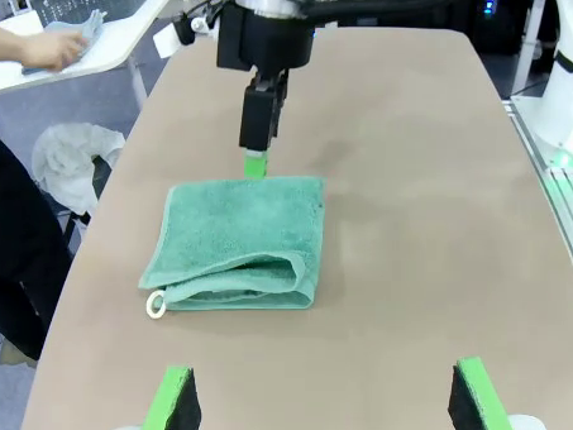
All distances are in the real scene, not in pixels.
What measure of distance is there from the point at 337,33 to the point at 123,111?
1856mm

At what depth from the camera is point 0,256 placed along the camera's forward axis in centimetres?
83.3

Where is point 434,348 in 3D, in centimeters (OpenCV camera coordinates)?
(14.1, 12.7, 41.2)

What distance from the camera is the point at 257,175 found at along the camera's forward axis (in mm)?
483

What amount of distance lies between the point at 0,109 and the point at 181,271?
2.99 metres

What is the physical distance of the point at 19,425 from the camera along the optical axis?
4.089ft

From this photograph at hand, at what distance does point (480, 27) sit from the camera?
2.18m

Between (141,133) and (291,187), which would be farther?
(141,133)

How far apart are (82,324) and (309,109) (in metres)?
0.45

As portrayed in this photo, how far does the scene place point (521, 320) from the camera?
1.375 ft

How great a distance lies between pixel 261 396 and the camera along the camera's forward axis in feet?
1.30

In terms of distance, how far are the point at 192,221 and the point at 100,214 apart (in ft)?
0.46

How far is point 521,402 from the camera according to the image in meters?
0.36

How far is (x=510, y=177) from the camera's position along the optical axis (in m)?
0.56

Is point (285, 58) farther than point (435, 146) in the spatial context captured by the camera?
No

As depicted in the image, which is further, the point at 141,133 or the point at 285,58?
the point at 141,133

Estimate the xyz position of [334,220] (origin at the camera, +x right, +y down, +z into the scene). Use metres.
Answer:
(0.056, 0.006, 0.536)

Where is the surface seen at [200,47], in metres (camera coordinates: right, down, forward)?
(-0.179, -0.343, 0.890)

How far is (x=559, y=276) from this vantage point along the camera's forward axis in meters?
0.45

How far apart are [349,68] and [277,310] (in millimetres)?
487

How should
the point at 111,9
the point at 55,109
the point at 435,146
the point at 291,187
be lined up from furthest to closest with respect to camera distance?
the point at 55,109, the point at 111,9, the point at 435,146, the point at 291,187

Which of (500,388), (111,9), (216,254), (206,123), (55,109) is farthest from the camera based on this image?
(55,109)

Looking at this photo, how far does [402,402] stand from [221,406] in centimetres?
16.5
